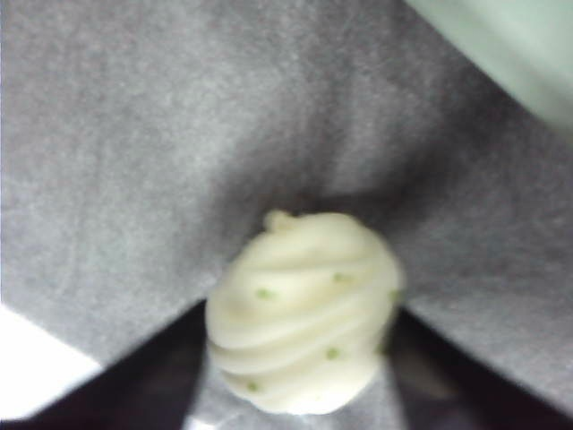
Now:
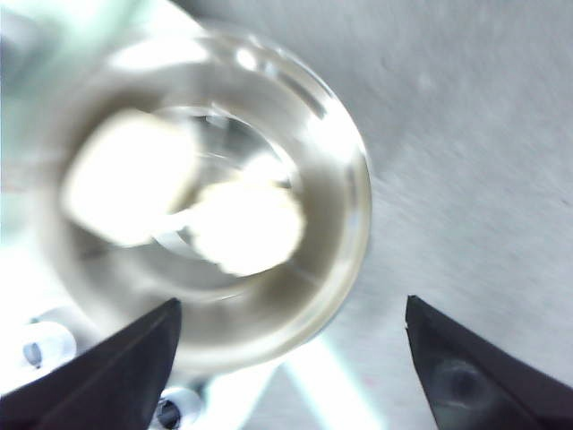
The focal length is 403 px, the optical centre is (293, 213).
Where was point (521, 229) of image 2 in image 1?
out of view
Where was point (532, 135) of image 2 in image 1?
out of view
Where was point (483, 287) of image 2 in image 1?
out of view
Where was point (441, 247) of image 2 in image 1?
out of view
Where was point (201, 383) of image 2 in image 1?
out of view
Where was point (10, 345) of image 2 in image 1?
out of view
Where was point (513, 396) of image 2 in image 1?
on the gripper
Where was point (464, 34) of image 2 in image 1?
out of view
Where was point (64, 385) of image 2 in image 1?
on the gripper
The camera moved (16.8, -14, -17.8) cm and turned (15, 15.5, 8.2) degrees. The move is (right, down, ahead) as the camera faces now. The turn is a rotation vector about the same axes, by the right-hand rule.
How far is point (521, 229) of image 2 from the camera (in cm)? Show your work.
Same point in image 1: out of view, so can't triangulate
Estimated depth ≈ 39.2 cm
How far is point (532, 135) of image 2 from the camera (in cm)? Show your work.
Same point in image 1: out of view, so can't triangulate
Estimated depth ≈ 39.0 cm
